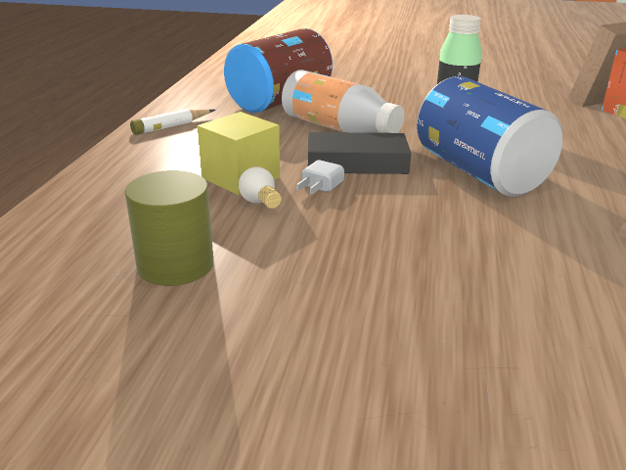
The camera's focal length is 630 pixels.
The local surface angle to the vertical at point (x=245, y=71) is 0 degrees.
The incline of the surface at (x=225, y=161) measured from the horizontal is 90 degrees.
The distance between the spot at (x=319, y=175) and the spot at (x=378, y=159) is 0.063m.
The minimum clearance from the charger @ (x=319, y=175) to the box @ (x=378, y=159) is 0.005m.
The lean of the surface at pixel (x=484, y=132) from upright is 29 degrees.
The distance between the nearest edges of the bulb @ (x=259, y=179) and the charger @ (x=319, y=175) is 0.019m.
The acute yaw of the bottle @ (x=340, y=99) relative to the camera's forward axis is 50 degrees.
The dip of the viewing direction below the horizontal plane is 30 degrees.
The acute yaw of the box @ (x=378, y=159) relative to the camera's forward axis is 90 degrees.
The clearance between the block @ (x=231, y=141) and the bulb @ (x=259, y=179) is 0.004m.
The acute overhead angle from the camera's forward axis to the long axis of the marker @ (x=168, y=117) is 52 degrees.
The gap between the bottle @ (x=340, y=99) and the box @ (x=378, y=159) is 0.009m.
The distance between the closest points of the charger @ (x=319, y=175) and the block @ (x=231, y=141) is 0.025m.
